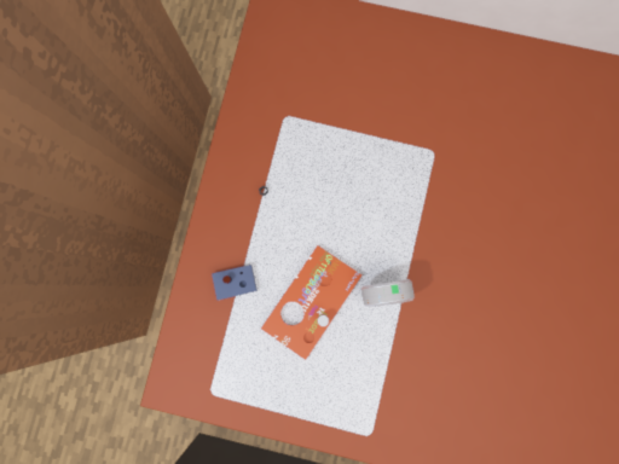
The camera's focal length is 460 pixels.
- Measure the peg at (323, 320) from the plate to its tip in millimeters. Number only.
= 27
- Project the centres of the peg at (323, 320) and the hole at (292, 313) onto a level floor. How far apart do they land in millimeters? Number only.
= 54
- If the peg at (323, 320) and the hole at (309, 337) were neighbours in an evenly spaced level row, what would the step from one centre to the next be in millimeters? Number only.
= 39
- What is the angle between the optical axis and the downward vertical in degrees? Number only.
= 7
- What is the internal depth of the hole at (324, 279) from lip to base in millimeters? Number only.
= 6
